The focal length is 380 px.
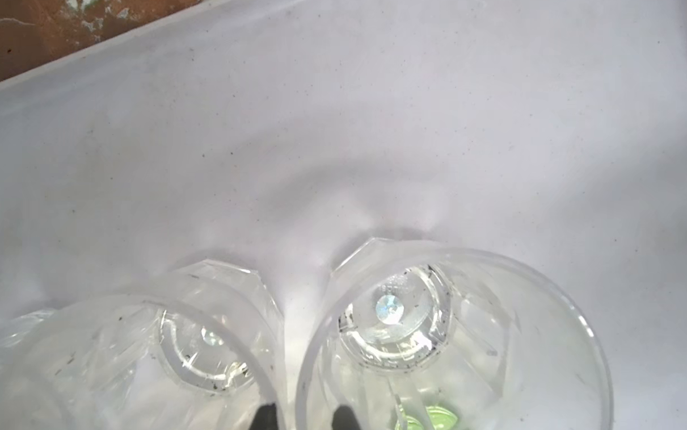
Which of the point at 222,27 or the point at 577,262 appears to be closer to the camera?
the point at 222,27

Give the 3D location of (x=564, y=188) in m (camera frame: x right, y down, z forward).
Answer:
(0.105, -0.012, 0.194)

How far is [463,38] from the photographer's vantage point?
18.5cm

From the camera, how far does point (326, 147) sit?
0.185 metres

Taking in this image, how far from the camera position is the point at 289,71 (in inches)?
7.11

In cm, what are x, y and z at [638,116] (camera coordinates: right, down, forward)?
(13.8, -4.4, 19.4)

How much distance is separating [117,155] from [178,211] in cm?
3.9

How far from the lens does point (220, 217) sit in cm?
18.4

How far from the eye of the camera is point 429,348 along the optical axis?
0.601ft

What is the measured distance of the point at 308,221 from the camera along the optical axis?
18.7 centimetres

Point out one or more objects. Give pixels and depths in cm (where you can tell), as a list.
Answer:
- tray [475, 109]: 18.8 cm
- clear glass [455, 380]

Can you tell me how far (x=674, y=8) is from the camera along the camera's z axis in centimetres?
18.9

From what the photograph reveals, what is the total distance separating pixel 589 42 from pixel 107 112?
23.1 centimetres

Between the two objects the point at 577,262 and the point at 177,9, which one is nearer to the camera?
the point at 177,9

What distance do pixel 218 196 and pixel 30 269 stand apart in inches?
4.03

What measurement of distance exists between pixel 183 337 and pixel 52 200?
9.1 cm

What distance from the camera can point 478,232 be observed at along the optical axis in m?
0.193
